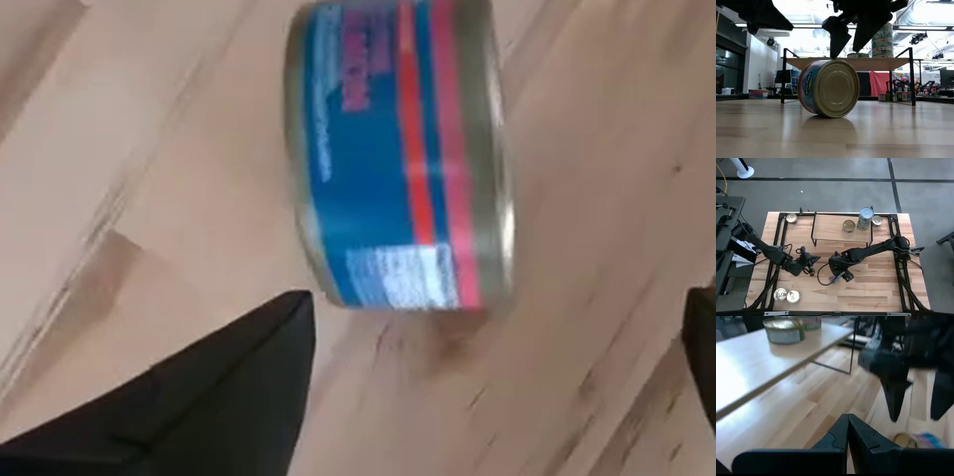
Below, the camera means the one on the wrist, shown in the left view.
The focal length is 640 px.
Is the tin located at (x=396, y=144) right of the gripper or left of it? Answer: Easy: left.
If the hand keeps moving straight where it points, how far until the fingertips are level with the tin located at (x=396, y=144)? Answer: Roughly 2.4 centimetres ahead of the tips.
